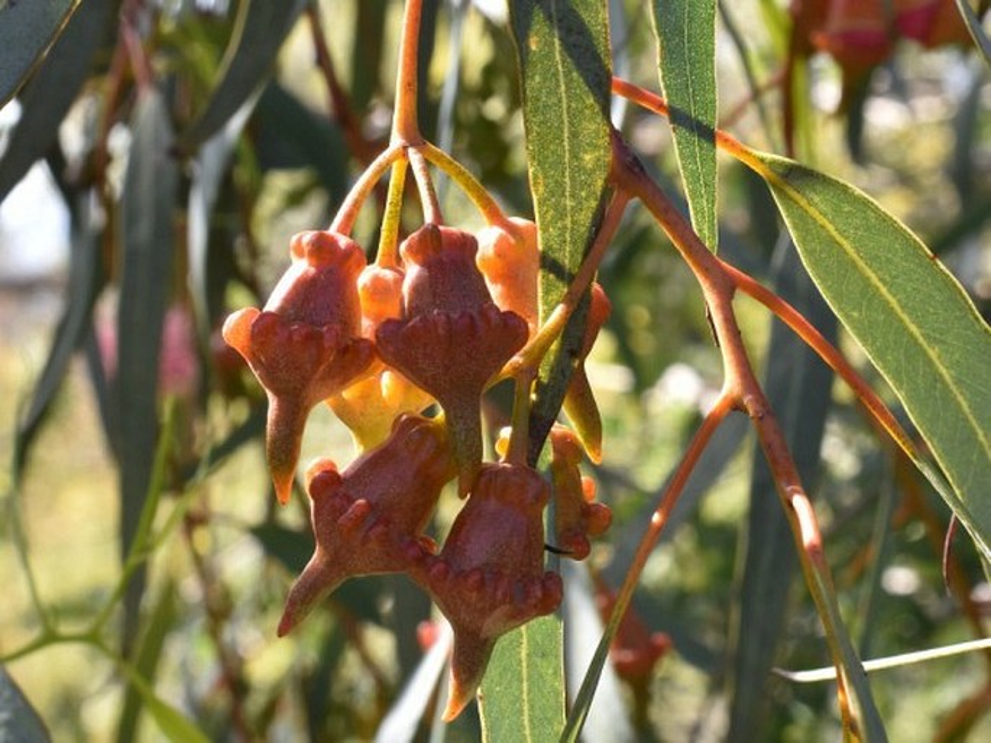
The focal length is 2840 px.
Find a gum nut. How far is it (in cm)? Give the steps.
Pixel: (511, 266)
Opposite edges: (502, 226), (531, 333)
Apparent size = sqrt((531 - 502)^2 + (333 - 226)^2) = 111 px
True size ≈ 1.7 cm
Depth = focal length * true size / apparent size = 2840 * 1.7 / 111 = 43.5 cm
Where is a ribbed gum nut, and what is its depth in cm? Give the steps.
Pixel: (304, 341)
Opposite edges: (278, 497), (327, 234)
Apparent size = sqrt((327 - 278)^2 + (497 - 234)^2) = 268 px
True size ≈ 3.9 cm
Depth = focal length * true size / apparent size = 2840 * 3.9 / 268 = 41.3 cm
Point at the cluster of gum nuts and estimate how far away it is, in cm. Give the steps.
Pixel: (410, 448)
Opposite edges: (353, 240), (470, 696)
Apparent size = sqrt((470 - 353)^2 + (696 - 240)^2) = 471 px
True size ≈ 6.8 cm
Depth = focal length * true size / apparent size = 2840 * 6.8 / 471 = 41.0 cm
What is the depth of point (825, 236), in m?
0.46
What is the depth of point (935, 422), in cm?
44.6
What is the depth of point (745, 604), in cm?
61.6
